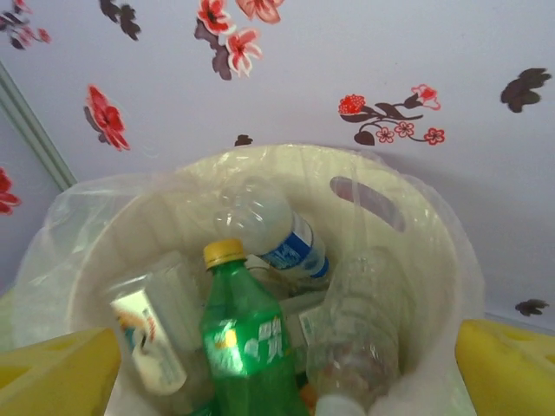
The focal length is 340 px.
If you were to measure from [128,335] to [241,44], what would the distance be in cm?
32.9

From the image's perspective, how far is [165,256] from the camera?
27.4cm

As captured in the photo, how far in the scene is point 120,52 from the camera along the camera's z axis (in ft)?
1.533

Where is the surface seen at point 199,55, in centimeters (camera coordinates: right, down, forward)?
(-10.1, -19.4, 42.4)

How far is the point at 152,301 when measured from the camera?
0.235 m

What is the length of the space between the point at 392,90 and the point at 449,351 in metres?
0.279

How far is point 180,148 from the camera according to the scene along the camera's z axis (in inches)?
21.48

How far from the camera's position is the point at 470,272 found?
0.196 meters

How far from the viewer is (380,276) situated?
28.7 centimetres

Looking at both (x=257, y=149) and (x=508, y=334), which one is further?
(x=257, y=149)

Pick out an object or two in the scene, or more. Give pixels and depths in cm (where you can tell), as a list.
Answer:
- blue-labelled bottle [277,234]: 28.5 cm
- green bottle [243,338]: 22.3 cm
- bare clear bottle [356,338]

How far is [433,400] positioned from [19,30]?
695mm

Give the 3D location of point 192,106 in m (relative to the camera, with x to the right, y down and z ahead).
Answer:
(-0.125, -0.146, 0.481)

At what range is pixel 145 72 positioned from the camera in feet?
1.557

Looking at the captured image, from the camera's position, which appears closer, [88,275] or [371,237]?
[88,275]

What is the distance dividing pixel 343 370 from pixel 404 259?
12.1 cm

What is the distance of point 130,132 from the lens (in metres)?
0.567
